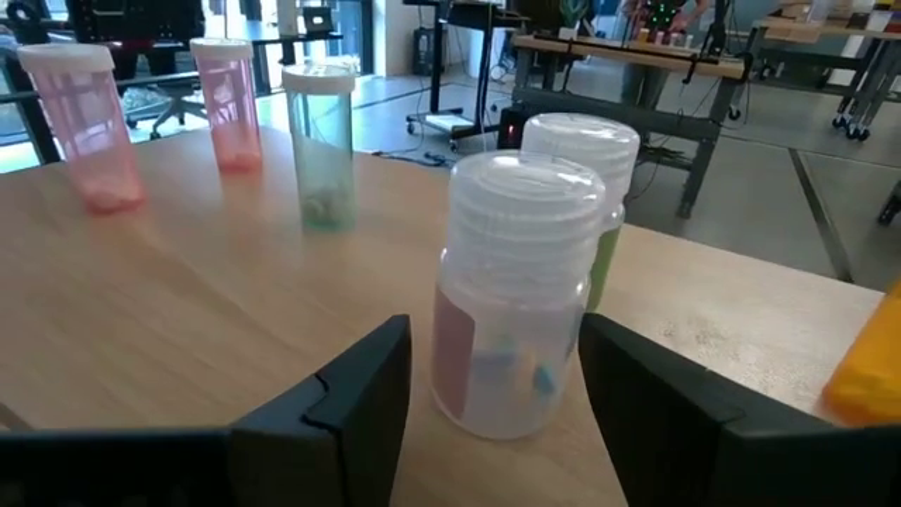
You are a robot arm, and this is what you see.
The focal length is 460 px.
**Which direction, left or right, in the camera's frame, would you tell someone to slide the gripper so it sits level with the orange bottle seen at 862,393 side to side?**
right

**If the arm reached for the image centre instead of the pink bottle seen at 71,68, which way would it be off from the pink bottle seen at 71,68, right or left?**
right

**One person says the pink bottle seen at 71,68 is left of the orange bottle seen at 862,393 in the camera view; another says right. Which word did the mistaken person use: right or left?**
right

